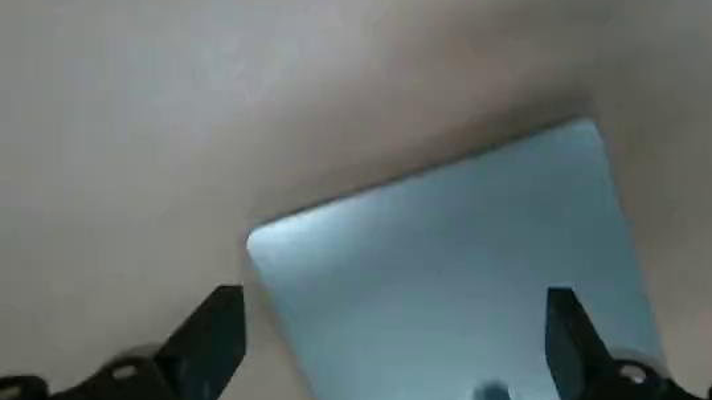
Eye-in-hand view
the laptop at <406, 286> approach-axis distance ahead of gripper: 14cm
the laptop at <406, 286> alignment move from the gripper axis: left: 1cm / down: 6cm
